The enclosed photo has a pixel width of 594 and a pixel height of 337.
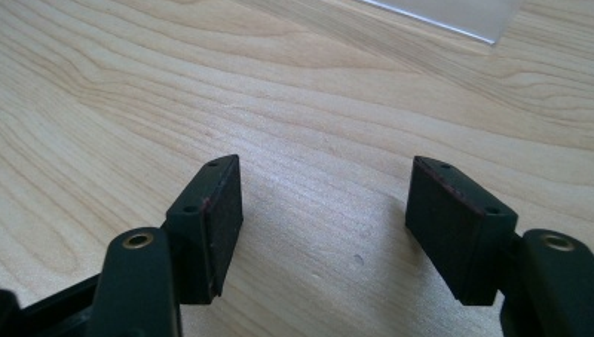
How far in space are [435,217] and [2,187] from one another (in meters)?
0.141

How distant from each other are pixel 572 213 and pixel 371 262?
7.2 cm

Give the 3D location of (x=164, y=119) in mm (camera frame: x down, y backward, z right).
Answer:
(-19, -125, -52)

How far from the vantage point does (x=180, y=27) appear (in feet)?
0.500

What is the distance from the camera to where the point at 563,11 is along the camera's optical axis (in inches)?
6.34

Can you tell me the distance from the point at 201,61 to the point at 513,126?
0.132 m

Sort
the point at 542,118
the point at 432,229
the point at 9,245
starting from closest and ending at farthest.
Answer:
the point at 432,229
the point at 9,245
the point at 542,118

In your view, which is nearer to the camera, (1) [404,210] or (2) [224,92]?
(1) [404,210]

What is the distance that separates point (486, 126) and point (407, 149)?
3.5 centimetres

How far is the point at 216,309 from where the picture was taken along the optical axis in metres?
0.092

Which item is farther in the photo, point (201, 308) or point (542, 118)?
point (542, 118)

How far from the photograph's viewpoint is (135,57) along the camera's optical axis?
0.143 metres

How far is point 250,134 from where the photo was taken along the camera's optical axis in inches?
4.82

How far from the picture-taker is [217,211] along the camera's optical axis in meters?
0.071

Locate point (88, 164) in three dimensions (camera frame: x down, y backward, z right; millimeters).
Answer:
(-2, -116, -76)

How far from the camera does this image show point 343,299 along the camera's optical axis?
3.71 inches

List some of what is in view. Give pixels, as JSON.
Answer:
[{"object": "clear rack", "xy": [444, 6]}]

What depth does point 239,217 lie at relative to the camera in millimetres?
99
